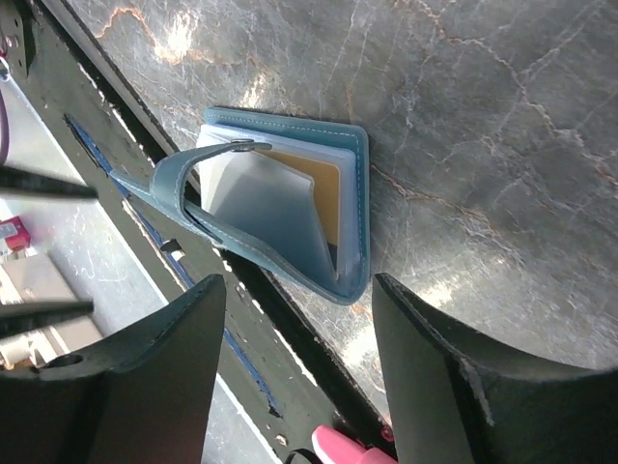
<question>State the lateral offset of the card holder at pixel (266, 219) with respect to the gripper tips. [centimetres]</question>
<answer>1.5 to the left</answer>
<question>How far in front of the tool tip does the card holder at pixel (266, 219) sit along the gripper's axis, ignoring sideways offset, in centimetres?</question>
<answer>4.2</answer>
